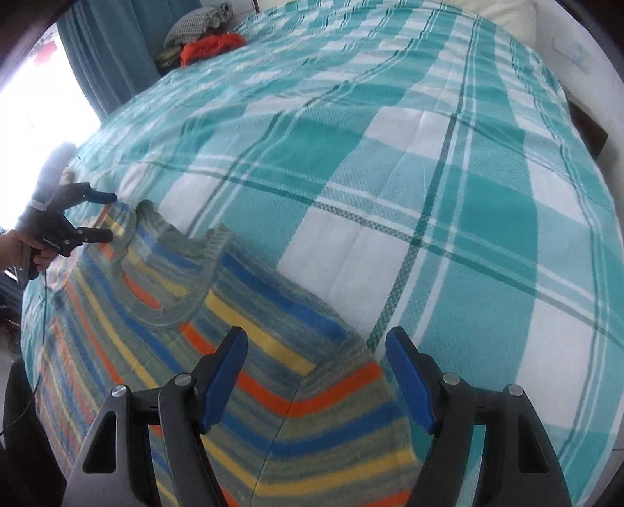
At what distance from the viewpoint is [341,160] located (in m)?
0.182

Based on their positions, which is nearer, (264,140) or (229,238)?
(229,238)

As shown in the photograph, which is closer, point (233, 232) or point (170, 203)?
point (233, 232)

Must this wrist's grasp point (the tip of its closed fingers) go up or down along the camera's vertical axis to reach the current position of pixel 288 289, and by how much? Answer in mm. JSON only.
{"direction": "up", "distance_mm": 24}

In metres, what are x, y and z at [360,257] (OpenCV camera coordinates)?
(0.027, -0.006, 0.144)

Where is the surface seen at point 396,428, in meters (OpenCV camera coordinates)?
(0.041, 0.082, 0.097)

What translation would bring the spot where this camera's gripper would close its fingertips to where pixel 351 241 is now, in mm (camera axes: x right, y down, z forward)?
(22, -52, 20)

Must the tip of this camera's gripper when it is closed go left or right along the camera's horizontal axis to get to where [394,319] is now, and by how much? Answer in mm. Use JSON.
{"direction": "right", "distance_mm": 42}

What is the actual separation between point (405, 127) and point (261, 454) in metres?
0.283

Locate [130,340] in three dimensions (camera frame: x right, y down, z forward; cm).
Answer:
(-15.2, 6.0, 14.7)

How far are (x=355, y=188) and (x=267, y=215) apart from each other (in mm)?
67

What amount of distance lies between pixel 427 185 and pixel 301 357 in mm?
148

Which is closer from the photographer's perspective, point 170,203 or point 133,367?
point 133,367

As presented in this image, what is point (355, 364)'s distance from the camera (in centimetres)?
11.6

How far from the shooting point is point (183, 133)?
261mm

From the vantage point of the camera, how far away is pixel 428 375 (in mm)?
73

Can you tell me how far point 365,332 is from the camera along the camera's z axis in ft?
0.409

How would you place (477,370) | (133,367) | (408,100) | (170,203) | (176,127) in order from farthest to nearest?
1. (176,127)
2. (408,100)
3. (170,203)
4. (133,367)
5. (477,370)

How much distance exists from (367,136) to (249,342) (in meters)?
0.193

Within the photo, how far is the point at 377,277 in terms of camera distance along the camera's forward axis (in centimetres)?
13.7

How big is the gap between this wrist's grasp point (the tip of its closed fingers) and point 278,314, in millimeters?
25

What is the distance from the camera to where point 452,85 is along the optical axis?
272 mm

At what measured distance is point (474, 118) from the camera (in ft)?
0.651

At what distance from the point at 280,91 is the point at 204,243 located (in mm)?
280

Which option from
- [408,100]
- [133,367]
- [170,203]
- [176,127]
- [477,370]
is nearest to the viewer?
[477,370]

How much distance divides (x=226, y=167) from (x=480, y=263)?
8.79 inches

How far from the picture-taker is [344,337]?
123 millimetres
